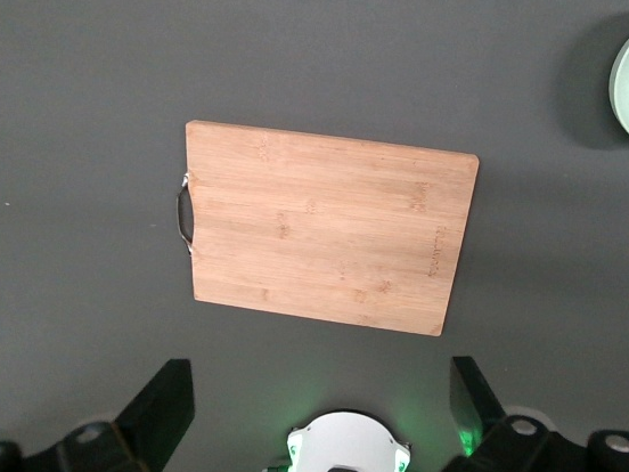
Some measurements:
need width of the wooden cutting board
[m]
0.327 m
